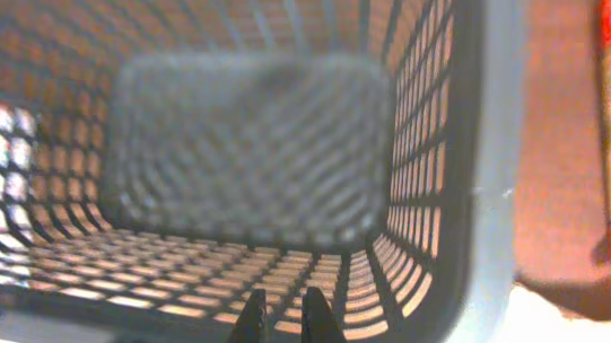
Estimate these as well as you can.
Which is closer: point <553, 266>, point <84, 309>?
point <84, 309>

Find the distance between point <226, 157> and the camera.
roughly 44.4 cm

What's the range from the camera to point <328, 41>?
roughly 42.5 cm

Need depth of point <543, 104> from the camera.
roughly 41.5 cm

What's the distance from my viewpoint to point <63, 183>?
roughly 42.4 cm

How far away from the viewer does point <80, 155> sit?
roughly 45.1 cm

